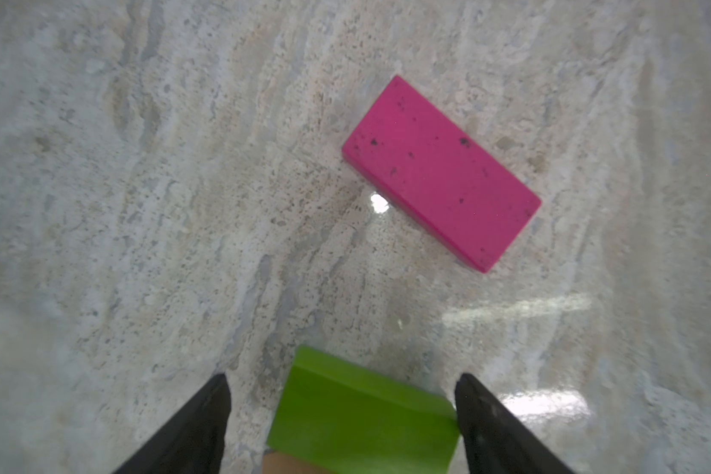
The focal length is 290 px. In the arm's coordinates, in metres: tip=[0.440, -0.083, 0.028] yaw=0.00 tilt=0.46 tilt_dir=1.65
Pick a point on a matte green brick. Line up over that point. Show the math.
Matte green brick: pixel (363, 413)
Where the gripper would land: (344, 384)
Offset right in the image ≈ 0.006 m
Offset up in the image ≈ -0.006 m
Image right, in the arm's axes = (cos(yaw), sin(yaw)) = (cos(0.00), sin(0.00)) = (1.000, 0.000)
Image up, in the arm's axes = (-sin(yaw), cos(yaw)) = (0.000, 1.000)
Move = offset right × image right + offset up × image up = 0.006 × (1.000, 0.000) + (-0.006) × (0.000, 1.000) = (0.006, -0.006) m
Target = tip + move = (0.440, -0.083) + (0.006, -0.006) = (0.446, -0.089) m
Distance to move = √(0.006² + (-0.006)²) = 0.008 m
Lined up already (within 0.02 m)? 0.008 < 0.02, so yes
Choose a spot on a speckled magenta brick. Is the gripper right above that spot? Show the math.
Speckled magenta brick: pixel (442, 174)
Where the gripper would land: (344, 384)
Offset right in the image ≈ 0.031 m
Offset up in the image ≈ 0.065 m
Image right, in the arm's axes = (cos(yaw), sin(yaw)) = (cos(0.00), sin(0.00)) = (1.000, 0.000)
Image up, in the arm's axes = (-sin(yaw), cos(yaw)) = (0.000, 1.000)
Move = offset right × image right + offset up × image up = 0.031 × (1.000, 0.000) + 0.065 × (0.000, 1.000) = (0.031, 0.065) m
Target = tip + move = (0.440, -0.083) + (0.031, 0.065) = (0.471, -0.018) m
Distance to move = √(0.031² + 0.065²) = 0.072 m
Lined up (within 0.02 m)? 0.072 ≥ 0.02, so no
